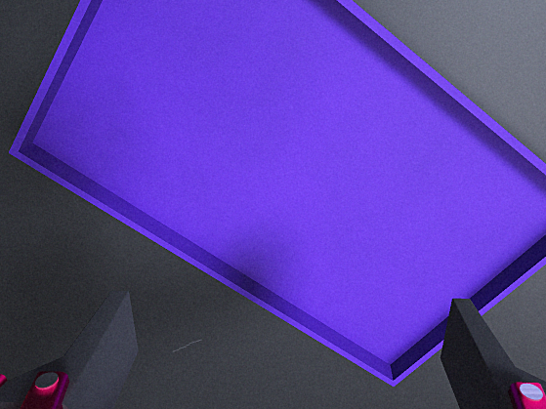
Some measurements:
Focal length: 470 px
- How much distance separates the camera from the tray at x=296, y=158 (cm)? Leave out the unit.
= 24.2
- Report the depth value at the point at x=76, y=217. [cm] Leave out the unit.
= 27.3
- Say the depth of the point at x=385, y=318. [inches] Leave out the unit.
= 11.2
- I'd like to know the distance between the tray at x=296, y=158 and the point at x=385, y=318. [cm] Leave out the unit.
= 11.7
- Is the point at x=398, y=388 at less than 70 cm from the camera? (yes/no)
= Yes
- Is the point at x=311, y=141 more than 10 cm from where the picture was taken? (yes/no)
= Yes
